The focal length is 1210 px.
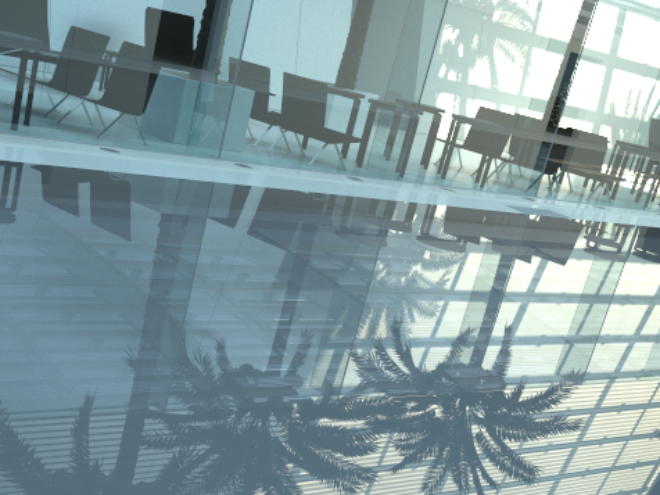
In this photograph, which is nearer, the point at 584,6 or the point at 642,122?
the point at 584,6

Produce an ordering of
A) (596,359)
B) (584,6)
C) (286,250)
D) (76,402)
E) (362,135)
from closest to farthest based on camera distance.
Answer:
(76,402) < (596,359) < (286,250) < (362,135) < (584,6)

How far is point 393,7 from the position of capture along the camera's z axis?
548 inches

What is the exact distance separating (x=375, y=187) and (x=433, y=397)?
316 inches

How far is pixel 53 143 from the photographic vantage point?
1101cm

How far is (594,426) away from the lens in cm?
609

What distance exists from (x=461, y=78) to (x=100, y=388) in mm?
10873

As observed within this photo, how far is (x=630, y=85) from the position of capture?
17.7 m

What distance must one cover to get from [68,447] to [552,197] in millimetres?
13767

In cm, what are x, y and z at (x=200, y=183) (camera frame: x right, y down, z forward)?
(-115, -55, 1107)

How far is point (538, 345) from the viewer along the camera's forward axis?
7686 millimetres

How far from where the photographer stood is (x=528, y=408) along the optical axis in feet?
20.1

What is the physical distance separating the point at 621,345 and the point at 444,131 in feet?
23.3

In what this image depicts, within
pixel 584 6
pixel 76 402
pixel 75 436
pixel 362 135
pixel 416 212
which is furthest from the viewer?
pixel 584 6

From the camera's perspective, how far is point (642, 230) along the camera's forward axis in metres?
16.4

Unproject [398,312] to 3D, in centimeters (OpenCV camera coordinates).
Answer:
(42, 40, 765)

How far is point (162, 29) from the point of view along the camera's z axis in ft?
38.7

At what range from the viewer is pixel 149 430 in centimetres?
442

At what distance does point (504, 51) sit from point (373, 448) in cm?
1120

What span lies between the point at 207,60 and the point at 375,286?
4.69 meters

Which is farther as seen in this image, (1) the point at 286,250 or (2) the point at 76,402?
(1) the point at 286,250

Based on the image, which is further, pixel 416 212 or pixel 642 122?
pixel 642 122

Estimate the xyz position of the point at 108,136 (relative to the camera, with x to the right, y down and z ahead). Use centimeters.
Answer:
(-207, -102, 1166)
